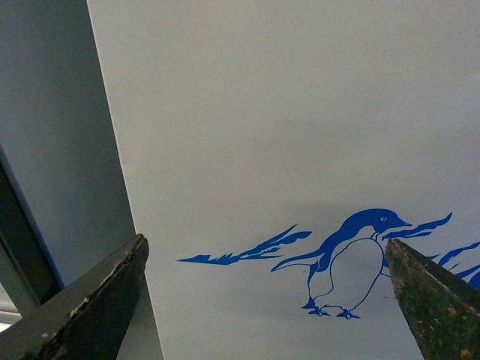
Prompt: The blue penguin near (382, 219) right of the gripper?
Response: yep

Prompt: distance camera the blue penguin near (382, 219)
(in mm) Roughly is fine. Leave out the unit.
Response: 219

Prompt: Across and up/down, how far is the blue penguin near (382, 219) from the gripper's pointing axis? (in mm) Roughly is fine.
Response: right 97, then down 63

